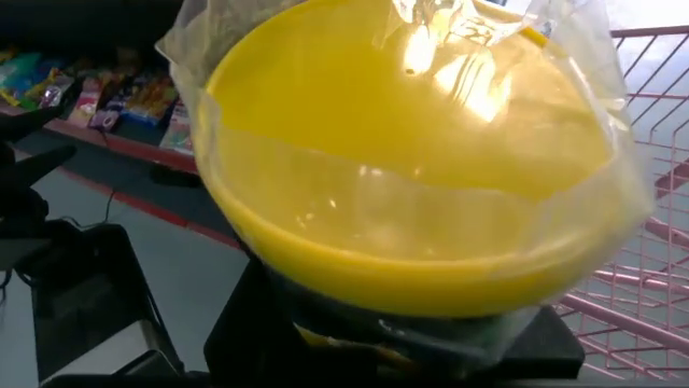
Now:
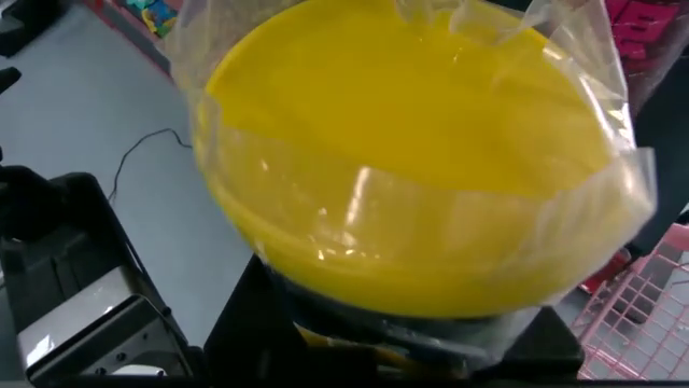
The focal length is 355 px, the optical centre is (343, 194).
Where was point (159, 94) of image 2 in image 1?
[52, 185]
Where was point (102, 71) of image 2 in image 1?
out of view
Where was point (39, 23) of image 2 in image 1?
out of view
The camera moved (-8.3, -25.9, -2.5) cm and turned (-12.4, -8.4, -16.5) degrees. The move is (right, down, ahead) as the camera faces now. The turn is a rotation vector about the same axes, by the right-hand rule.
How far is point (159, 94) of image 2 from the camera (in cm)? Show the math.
Same point in image 1: (52, 185)
Lens distortion: small
Corrected for the turn = (52, 185) rotated by (12.4, 8.4, 16.5) degrees = (142, 40)
Shift in y = 40 − 94 = -54 px
Pixels from centre = 40 − 194 = -154 px
Depth = (focal length × move down − pixels from centre × move ahead) / shift = (355 × (-25.9) − (-154) × (-2.5)) / (-54) = (-9194.5 − 385) / (-54) = -9579.5 / (-54) = 177.4 cm
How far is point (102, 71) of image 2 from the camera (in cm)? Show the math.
Same point in image 1: out of view, so can't triangulate
Depth by eye ≈ 199.0 cm
